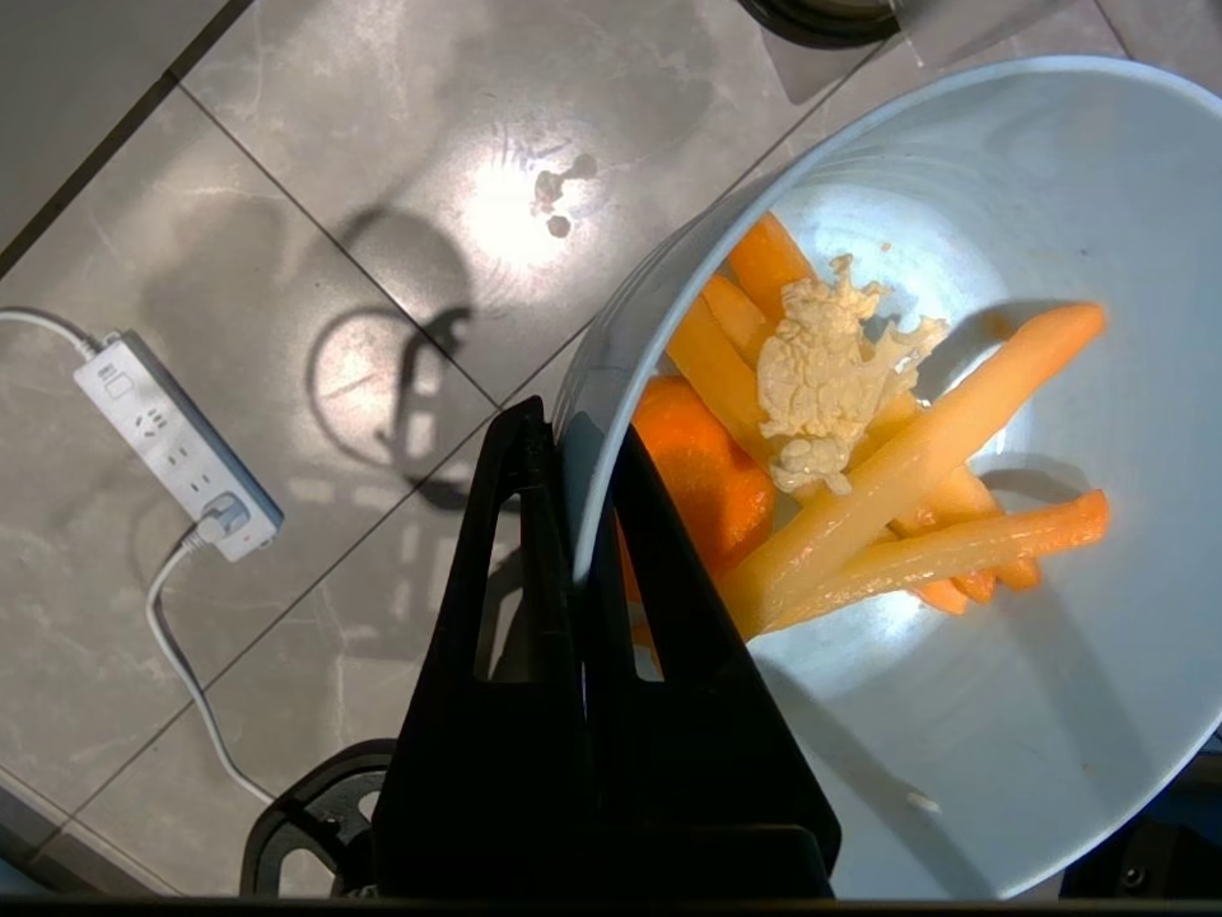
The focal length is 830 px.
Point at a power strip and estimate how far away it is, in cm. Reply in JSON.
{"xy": [127, 383], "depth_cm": 68.4}
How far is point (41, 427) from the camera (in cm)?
71.8
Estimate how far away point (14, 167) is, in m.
0.493
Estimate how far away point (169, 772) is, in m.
0.833
